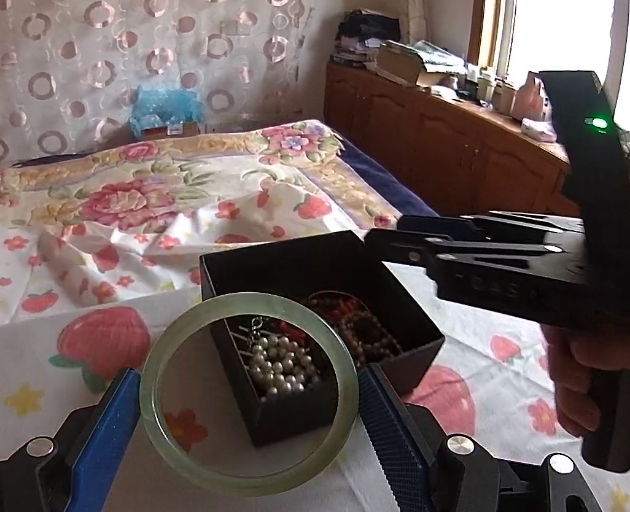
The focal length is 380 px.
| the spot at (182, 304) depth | 30 centimeters |
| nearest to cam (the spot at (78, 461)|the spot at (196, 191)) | The spot at (78, 461) |
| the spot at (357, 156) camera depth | 133 centimeters |
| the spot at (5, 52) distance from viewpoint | 115 centimeters |
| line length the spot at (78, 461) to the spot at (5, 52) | 205 centimeters |
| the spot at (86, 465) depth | 6 centimeters |
